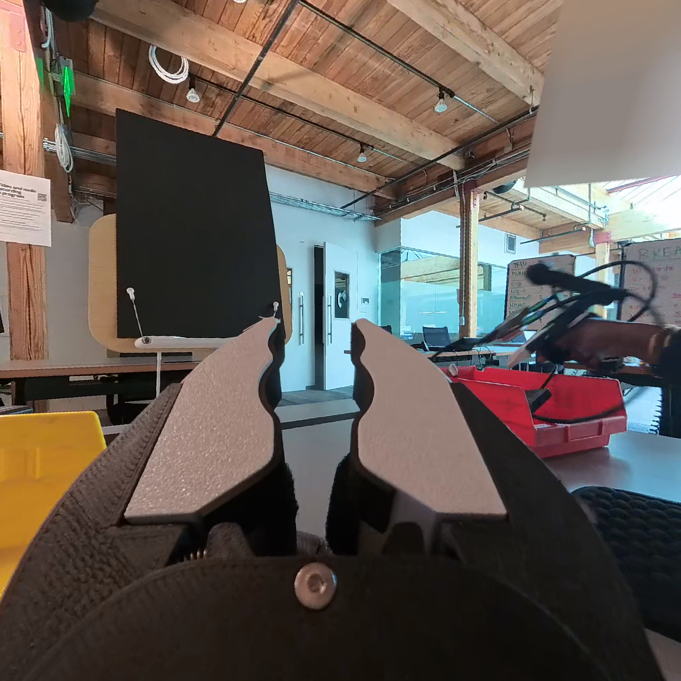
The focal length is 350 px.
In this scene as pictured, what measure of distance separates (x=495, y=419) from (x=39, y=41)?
123.63 inches

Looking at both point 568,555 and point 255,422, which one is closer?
point 568,555

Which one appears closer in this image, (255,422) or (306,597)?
(306,597)

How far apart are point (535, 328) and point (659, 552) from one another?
1463 millimetres

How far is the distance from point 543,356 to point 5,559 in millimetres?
660

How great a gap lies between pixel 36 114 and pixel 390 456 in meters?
3.187

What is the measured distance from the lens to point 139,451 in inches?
2.80

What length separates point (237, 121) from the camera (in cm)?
411.7

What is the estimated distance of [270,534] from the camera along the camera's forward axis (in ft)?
0.688

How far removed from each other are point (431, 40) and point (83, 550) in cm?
411.5

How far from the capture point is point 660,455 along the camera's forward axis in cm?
52.0

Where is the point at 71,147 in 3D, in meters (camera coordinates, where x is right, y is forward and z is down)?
(-2.846, 3.513, -2.021)

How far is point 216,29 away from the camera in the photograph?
2847 millimetres

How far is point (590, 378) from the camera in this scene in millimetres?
583

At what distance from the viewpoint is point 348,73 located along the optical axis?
3466 millimetres

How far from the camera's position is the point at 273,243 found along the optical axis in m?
0.712

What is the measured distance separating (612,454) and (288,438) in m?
0.474

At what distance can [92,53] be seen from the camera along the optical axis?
3.072 meters

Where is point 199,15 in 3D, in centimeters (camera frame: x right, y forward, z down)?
(-114.3, 275.9, -258.4)

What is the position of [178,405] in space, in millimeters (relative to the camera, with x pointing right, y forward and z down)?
(-41, 83, 16)
